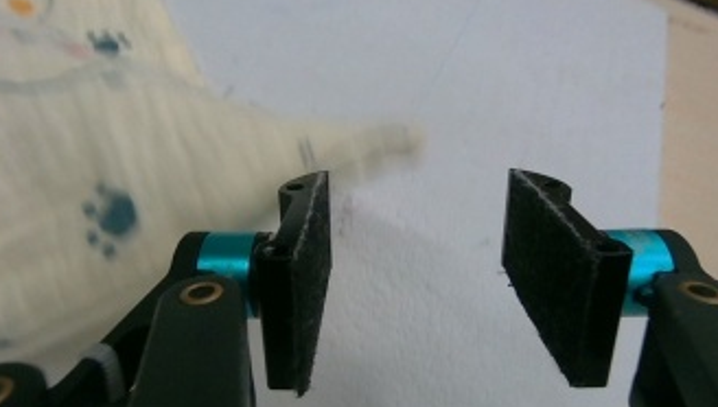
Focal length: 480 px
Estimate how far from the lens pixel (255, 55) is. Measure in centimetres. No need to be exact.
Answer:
Roughly 22 centimetres.
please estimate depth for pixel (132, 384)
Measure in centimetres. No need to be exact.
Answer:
Close to 7 centimetres.
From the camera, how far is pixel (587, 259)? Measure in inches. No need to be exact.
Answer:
About 3 inches.
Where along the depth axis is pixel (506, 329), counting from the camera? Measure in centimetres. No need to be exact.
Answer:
Depth: 17 centimetres.
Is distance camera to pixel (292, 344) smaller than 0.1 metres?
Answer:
yes
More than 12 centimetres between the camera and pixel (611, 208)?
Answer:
yes
